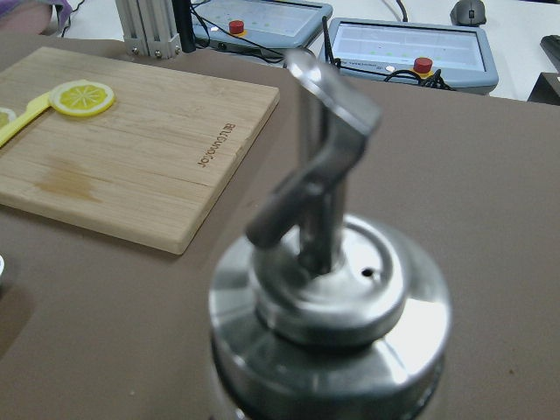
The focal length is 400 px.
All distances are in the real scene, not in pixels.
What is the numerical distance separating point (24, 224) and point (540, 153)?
48.3 cm

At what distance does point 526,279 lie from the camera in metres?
0.300

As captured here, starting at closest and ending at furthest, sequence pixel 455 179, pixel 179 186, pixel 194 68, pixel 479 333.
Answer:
pixel 479 333, pixel 179 186, pixel 455 179, pixel 194 68

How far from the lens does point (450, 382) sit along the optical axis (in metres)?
0.247

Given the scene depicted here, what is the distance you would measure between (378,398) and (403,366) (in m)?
0.013

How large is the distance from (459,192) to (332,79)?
29.3 centimetres

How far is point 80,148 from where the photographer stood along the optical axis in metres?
0.381

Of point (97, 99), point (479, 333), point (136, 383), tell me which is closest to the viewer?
point (136, 383)

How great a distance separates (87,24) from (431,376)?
39.69 inches

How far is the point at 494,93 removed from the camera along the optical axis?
0.680m

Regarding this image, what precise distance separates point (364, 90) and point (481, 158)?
0.160m

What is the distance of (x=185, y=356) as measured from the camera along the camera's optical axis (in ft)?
0.845

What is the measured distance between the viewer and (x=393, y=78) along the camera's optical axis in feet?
1.948

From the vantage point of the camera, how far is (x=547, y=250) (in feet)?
1.049

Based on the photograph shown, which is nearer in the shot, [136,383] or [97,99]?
[136,383]

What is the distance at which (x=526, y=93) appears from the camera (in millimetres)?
681

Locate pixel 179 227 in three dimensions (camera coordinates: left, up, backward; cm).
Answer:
(7.8, -1.4, -31.2)

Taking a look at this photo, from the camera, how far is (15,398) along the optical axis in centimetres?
23.8

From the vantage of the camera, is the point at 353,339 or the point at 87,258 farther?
the point at 87,258

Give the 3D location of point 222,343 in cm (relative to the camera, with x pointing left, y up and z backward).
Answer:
(1.9, -4.5, -13.4)

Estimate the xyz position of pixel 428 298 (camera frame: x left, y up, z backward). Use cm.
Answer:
(-5.2, -3.2, -14.4)

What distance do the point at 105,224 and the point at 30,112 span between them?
185 millimetres
